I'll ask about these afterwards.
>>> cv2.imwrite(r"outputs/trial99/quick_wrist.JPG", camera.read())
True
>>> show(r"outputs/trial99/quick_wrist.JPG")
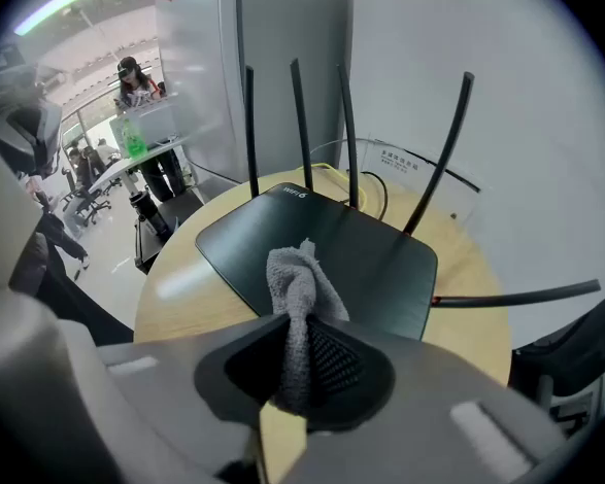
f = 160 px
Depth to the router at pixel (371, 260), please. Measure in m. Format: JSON {"result_m": 0.143}
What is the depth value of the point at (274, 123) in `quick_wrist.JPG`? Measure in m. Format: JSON {"result_m": 0.361}
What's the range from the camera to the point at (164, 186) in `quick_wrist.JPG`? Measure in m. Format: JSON {"result_m": 1.303}
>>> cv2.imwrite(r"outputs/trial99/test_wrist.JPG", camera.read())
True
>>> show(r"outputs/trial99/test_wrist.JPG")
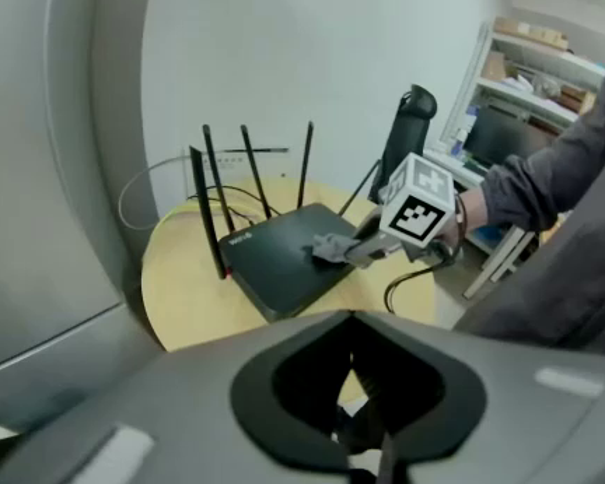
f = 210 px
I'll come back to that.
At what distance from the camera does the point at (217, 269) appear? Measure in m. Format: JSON {"result_m": 0.312}
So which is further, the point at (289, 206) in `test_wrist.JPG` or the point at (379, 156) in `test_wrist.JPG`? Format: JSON {"result": "point at (379, 156) in `test_wrist.JPG`"}
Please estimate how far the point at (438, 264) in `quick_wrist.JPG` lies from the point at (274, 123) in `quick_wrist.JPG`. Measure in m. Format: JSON {"result_m": 0.480}
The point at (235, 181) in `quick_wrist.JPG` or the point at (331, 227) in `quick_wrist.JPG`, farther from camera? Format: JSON {"result": "point at (235, 181) in `quick_wrist.JPG`"}
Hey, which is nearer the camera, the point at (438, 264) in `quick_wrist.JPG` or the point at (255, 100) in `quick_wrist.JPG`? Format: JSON {"result": "point at (438, 264) in `quick_wrist.JPG`"}
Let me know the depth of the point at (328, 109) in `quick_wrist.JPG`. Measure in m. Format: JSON {"result_m": 0.499}
